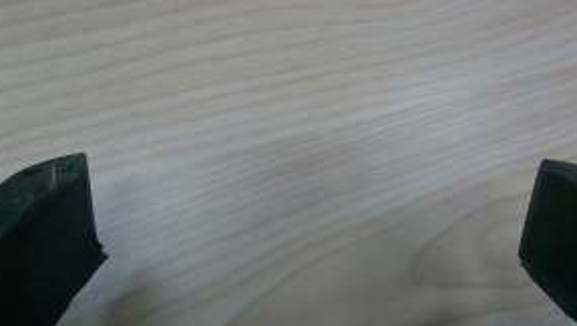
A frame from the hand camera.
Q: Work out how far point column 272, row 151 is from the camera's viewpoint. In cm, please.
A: 12.7 centimeters
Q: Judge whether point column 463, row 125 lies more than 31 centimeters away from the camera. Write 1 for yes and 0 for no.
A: 0
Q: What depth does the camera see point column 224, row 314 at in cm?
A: 10.3 centimeters
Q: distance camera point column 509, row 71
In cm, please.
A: 15.0 centimeters
